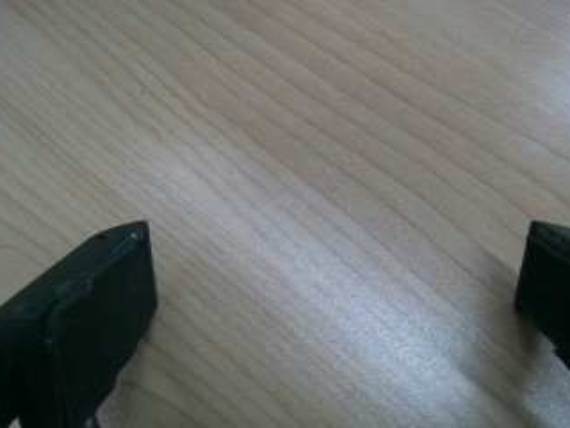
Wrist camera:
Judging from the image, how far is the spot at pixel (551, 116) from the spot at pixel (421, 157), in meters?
approx 0.047 m
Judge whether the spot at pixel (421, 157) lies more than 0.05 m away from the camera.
Yes
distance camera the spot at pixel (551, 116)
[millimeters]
I'd say 122 mm.
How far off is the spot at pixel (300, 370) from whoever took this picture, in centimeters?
9.1 cm.
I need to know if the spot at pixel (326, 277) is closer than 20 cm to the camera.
Yes
